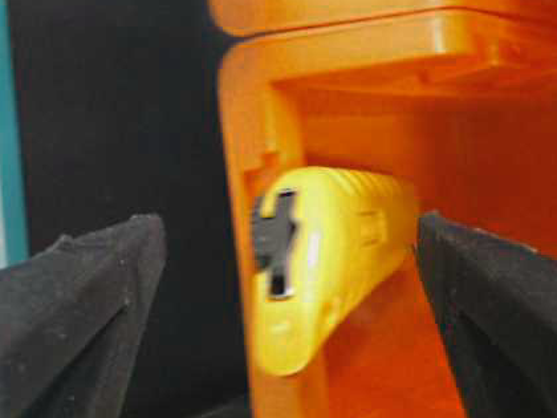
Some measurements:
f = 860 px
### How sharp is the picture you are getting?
It is soft and somewhat blurry, with little fine detail.

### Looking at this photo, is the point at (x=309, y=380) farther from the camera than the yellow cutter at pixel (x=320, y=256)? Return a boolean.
True

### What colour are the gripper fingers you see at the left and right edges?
Dark grey

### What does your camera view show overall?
Two dark gripper fingers are on either side of a yellow tool with a black slider, which rests in an open orange plastic bin.

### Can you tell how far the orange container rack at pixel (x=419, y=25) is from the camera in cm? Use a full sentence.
The camera sees the orange container rack at pixel (x=419, y=25) at a depth of 18.3 centimetres.

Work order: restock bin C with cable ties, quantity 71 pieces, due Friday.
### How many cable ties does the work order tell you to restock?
71 pieces

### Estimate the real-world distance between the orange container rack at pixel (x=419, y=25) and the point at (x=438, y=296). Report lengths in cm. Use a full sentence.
The real-world distance between the orange container rack at pixel (x=419, y=25) and the point at (x=438, y=296) is approximately 6.6 centimetres.

